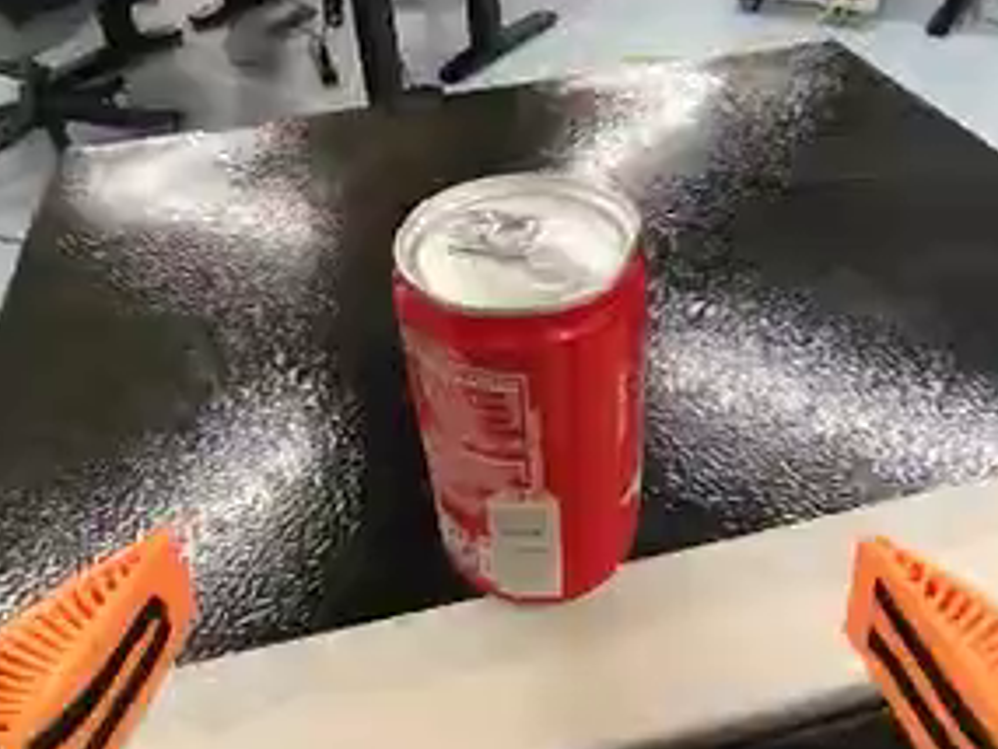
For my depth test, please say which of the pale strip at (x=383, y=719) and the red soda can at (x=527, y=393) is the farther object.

The pale strip.

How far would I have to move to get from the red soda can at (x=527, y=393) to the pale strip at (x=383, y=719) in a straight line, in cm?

9.7 cm.

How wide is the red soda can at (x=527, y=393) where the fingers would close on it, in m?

0.053 m.

